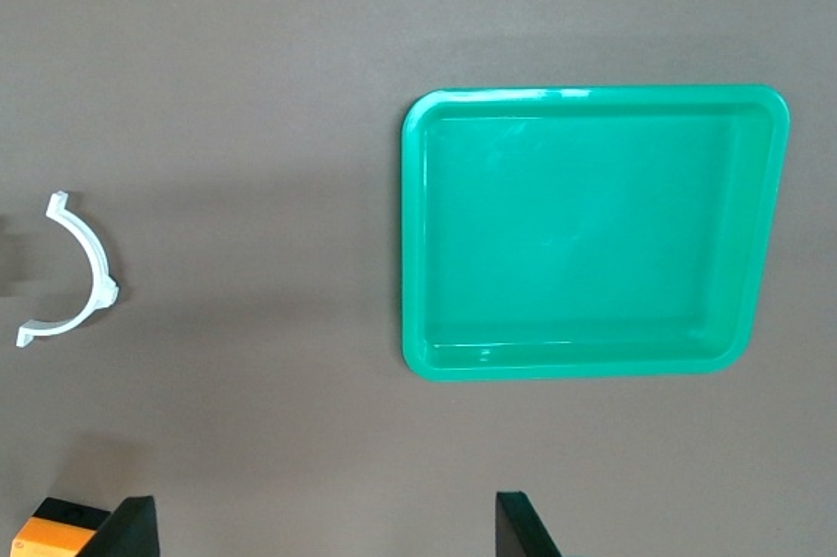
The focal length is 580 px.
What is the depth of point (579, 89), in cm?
47.4
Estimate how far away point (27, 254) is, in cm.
52.7
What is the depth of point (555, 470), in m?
0.611
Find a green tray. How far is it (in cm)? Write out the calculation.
Location: (587, 225)
Endpoints: (402, 235), (769, 229)
Size in the image = √((769 - 402)² + (235 - 229)²) = 367 px
Real size ≈ 33.0 cm
Depth = focal length · real size / size in the image = 580 · 33.0 / 367 = 52.2 cm
